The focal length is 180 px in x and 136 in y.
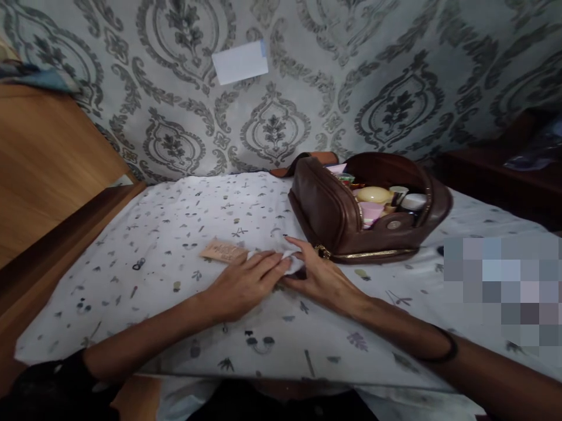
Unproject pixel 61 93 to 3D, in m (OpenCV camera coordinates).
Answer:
(-0.564, -0.410, 0.358)

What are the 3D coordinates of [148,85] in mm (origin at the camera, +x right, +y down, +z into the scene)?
(-351, -447, 424)

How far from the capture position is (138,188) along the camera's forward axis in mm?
612

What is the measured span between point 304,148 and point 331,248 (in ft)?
1.609

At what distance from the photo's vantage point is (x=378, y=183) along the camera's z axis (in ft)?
1.493

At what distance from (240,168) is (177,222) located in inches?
14.11

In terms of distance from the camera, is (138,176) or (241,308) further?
(138,176)

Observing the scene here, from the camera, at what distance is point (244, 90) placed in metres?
0.490

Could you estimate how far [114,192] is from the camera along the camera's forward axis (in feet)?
1.852

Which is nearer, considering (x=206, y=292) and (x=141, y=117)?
(x=206, y=292)

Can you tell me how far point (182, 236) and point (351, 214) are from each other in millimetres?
373

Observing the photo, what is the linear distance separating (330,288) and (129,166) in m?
0.795

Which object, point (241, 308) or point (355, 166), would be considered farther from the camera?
point (355, 166)

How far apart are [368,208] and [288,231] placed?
0.183 meters

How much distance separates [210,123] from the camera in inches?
21.06

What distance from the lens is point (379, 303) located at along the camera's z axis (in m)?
0.272

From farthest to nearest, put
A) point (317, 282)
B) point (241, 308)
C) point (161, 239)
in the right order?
point (161, 239)
point (317, 282)
point (241, 308)

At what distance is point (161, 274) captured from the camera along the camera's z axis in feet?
1.092

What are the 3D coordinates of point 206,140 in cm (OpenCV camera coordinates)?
(-24.5, -31.2, 57.3)

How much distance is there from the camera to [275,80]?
49.1cm

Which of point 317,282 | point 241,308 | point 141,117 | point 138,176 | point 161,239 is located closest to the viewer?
point 241,308

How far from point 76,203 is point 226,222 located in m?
0.405

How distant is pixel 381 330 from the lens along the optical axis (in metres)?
0.252
